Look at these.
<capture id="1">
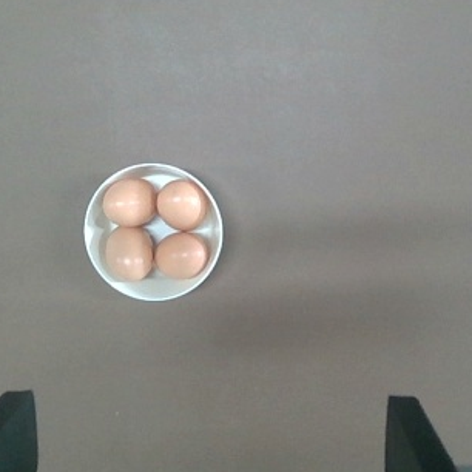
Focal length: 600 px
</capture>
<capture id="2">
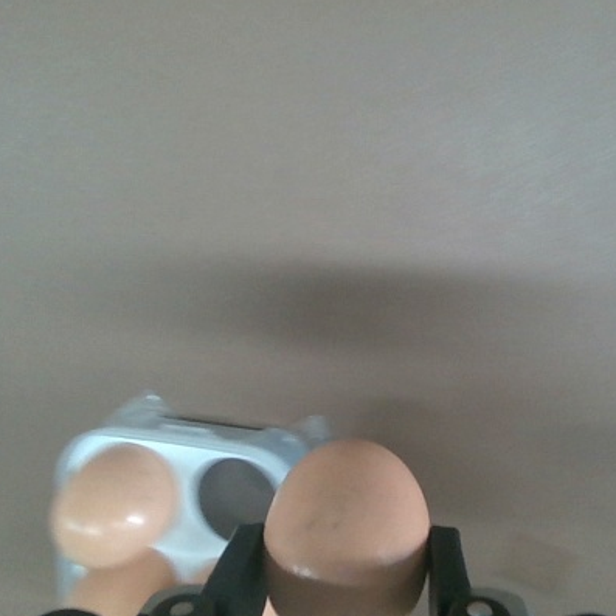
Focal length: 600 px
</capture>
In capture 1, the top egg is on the left.
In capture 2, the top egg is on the left.
